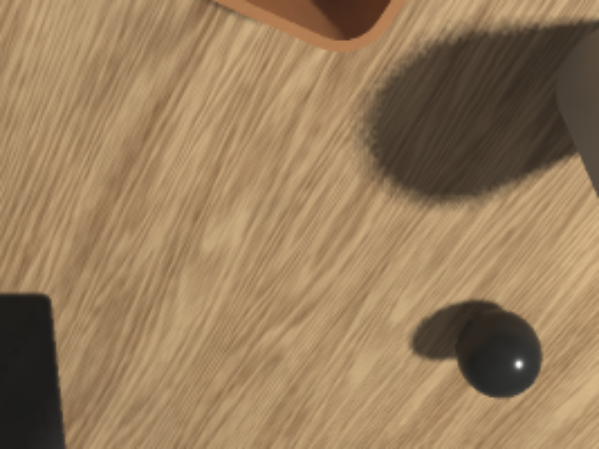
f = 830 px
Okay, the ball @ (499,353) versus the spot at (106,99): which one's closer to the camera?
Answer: The spot at (106,99)
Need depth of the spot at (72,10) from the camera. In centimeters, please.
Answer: 29.5 centimeters
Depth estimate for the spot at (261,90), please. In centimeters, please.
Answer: 32.8 centimeters
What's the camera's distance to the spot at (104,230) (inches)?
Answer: 14.4 inches
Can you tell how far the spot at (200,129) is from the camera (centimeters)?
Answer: 33.7 centimeters
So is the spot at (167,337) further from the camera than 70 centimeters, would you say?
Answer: No
